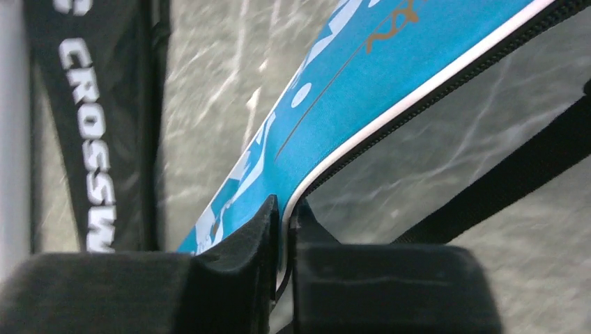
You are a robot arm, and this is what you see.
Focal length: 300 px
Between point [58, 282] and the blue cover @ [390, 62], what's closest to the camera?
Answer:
Point [58, 282], by the look of it.
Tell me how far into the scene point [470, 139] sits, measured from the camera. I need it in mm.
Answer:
Close to 242 millimeters.
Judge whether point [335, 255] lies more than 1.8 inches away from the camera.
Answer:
nope
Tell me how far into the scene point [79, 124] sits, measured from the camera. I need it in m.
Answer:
The camera is 0.394 meters from point [79, 124].
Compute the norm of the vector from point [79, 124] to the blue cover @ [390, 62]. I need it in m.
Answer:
It comes to 0.426 meters.
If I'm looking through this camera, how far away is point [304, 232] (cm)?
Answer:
Point [304, 232] sits about 9.4 centimeters away.
